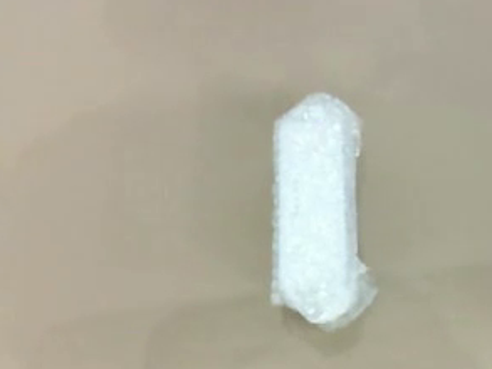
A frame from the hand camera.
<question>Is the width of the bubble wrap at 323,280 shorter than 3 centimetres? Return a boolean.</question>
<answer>False</answer>
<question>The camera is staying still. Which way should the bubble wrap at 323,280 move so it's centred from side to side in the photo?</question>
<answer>left</answer>
